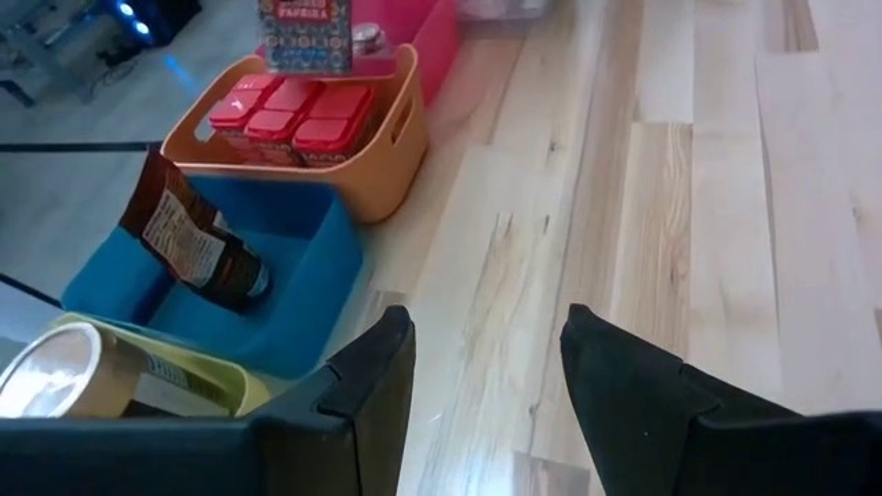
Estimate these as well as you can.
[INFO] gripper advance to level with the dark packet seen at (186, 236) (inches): 7.3
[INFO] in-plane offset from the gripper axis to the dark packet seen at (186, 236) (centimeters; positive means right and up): -18.4, -3.6
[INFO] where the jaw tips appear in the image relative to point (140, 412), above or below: above
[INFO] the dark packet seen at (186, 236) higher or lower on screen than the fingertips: higher
